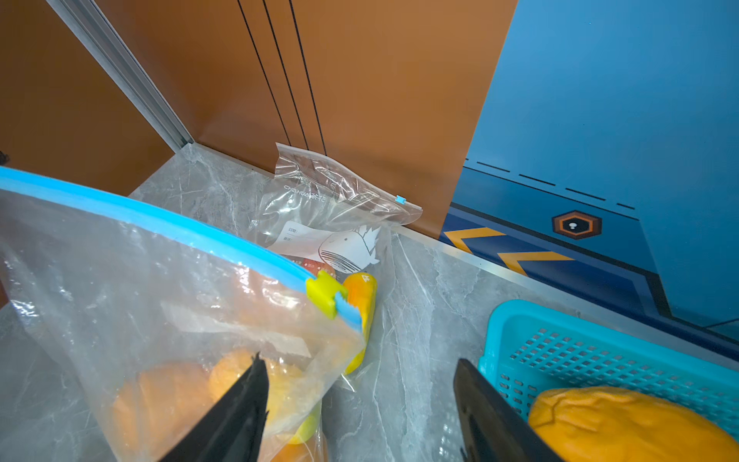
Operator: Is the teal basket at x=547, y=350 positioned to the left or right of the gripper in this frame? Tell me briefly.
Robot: Looks like right.
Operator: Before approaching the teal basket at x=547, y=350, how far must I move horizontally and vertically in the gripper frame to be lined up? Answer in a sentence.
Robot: It's 0.196 m right and 0.145 m down.
